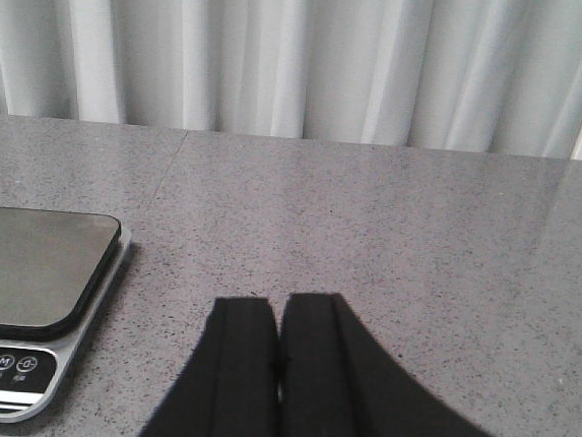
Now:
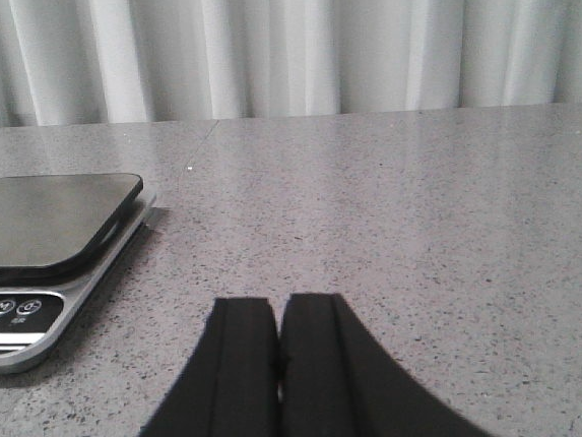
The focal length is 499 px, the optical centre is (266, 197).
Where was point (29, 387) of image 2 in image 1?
[28, 436]
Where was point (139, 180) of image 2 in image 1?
[118, 226]
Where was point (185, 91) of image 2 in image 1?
[157, 97]
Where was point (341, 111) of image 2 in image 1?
[303, 135]
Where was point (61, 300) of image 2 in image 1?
[54, 358]
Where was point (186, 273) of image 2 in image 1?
[156, 325]
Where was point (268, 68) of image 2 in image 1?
[240, 85]
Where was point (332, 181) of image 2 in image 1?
[288, 227]
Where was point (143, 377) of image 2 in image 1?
[122, 432]
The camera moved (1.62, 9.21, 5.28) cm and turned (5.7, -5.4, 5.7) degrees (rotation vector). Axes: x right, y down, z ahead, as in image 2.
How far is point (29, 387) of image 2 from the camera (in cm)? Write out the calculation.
Same point in image 1: (28, 436)
Lens distortion: small
With the camera's turn undone = (28, 436) rotated by (-5.7, 5.4, -5.7) degrees = (99, 511)
Disparity in y = 511 - 387 = 124 px
Pixels from centre = 511 - 197 = 314 px
Depth = (focal length · move down - pixels from centre · move ahead) / disparity = (499 · 9.21 - 314 · 5.28) / 124 = (4595.79 - 1657.92) / 124 = 2937.87 / 124 = 23.7 cm
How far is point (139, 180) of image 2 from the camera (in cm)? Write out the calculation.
Same point in image 1: (118, 226)
Lens distortion: small
With the camera's turn undone = (118, 226) rotated by (-5.7, 5.4, -5.7) degrees = (172, 287)
Disparity in y = 287 - 180 = 107 px
Pixels from centre = 287 - 197 = 90 px
Depth = (focal length · move down - pixels from centre · move ahead) / disparity = (499 · 9.21 - 90 · 5.28) / 107 = (4595.79 - 475.2) / 107 = 4120.59 / 107 = 38.5 cm
